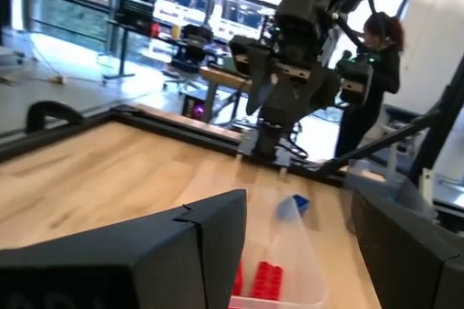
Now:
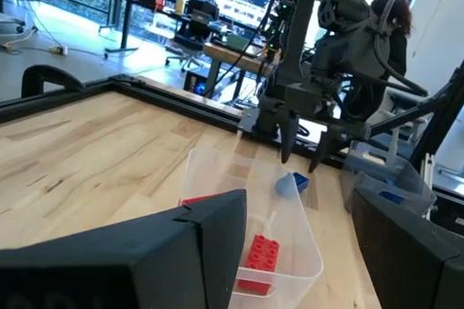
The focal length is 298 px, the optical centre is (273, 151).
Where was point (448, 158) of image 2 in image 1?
[448, 168]
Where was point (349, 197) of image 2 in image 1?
[350, 215]
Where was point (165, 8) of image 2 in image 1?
[161, 34]
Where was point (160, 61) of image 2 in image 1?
[158, 86]
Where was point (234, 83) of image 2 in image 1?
[231, 104]
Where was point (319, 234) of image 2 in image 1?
[323, 256]
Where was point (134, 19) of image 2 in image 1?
[131, 45]
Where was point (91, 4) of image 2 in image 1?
[89, 33]
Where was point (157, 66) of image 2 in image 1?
[155, 90]
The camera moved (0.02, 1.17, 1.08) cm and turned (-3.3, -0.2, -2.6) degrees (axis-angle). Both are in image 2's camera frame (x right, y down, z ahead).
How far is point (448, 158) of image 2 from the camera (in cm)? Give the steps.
Same point in image 1: (448, 168)
Lens distortion: small
Corrected for the turn = (448, 168) rotated by (3.3, 0.2, 2.6) degrees = (448, 159)
Disparity in y = 159 − 158 = 1 px, too small to triangulate
Depth ≈ 372.9 cm
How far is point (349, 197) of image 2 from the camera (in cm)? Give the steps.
Same point in image 1: (350, 215)
Lens distortion: small
Corrected for the turn = (350, 215) rotated by (3.3, 0.2, 2.6) degrees = (348, 201)
Disparity in y = 201 − 197 = 4 px, too small to triangulate
Depth ≈ 54.1 cm
